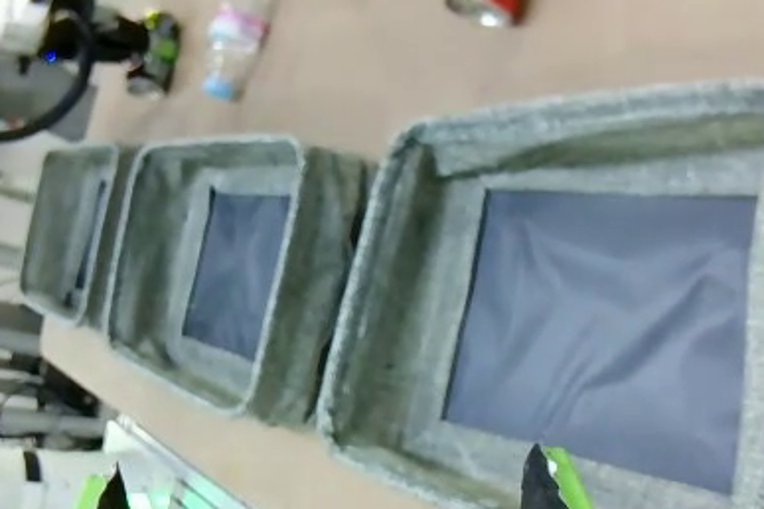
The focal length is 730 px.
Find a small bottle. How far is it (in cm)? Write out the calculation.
Pixel: (235, 34)
Opposite edges: (218, 14), (265, 30)
Span in the image = √((265 − 218)² + (30 − 14)²) = 50 px
Actual span ≈ 5.3 cm
Depth = focal length × actual span ÷ span in the image = 730 × 5.3 ÷ 50 = 77.4 cm
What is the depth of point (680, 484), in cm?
33.4
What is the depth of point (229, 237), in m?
0.715
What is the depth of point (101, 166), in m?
1.005
